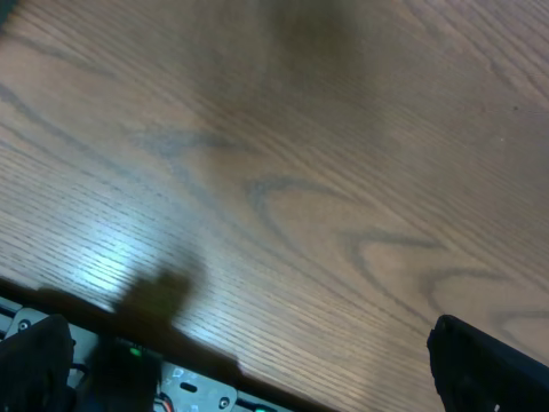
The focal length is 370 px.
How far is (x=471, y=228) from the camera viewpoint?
1.328 feet

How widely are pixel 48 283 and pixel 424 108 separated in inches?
15.47

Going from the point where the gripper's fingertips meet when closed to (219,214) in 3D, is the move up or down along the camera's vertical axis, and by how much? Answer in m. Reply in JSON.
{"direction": "up", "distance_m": 0.026}

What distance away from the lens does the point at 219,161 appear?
33.9 centimetres

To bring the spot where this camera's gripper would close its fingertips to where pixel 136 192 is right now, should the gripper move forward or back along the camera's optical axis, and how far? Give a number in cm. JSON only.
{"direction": "forward", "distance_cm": 23.0}

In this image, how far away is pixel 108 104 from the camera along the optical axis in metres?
0.313

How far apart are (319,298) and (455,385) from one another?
28.9cm

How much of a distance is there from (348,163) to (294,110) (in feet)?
0.240

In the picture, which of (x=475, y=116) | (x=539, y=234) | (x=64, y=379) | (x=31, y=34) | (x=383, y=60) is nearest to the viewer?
(x=64, y=379)

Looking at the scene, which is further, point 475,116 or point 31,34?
point 475,116

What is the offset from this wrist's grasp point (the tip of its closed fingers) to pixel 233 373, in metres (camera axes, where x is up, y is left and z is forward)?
(-0.130, 0.032, 0.264)

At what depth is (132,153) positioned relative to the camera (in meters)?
0.321

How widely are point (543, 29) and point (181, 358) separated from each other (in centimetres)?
49.6

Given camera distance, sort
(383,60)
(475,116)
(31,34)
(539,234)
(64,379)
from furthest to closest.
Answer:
(539,234) > (475,116) > (383,60) > (31,34) > (64,379)

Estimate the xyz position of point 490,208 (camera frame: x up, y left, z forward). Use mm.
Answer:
(-3, -227, 408)

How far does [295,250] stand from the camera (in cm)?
36.3

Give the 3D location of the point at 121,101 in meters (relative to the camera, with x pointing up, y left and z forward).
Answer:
(0.092, 0.134, 0.316)

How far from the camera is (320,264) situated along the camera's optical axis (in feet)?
1.213

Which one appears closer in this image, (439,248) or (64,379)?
(64,379)

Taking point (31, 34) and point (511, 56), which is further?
point (511, 56)

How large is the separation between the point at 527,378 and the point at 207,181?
0.296 metres

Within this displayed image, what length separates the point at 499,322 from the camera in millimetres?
422

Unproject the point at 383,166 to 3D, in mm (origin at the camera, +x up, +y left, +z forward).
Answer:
(39, -107, 377)

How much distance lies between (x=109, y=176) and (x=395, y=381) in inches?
13.95

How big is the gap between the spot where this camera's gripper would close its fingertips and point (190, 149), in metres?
0.261

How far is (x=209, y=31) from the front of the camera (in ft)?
1.077

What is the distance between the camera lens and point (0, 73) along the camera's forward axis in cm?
29.2
